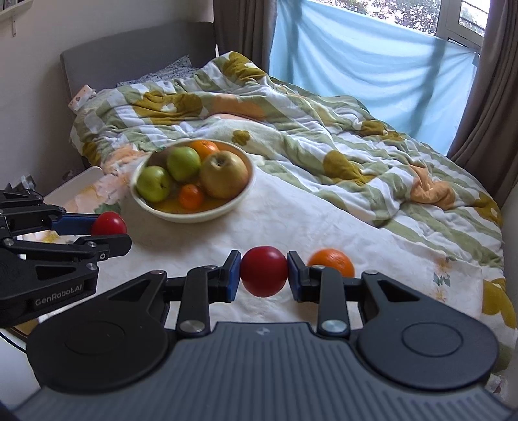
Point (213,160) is 6.1 cm above the tabletop.
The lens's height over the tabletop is 25.2 cm.
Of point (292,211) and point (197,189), point (197,189) is higher.
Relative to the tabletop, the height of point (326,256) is 4.0 cm.
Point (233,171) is 5.4 cm above the tabletop.
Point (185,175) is 4.3 cm above the tabletop.
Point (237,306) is 0.0 cm above the tabletop.
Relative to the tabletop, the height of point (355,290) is 16.8 cm.
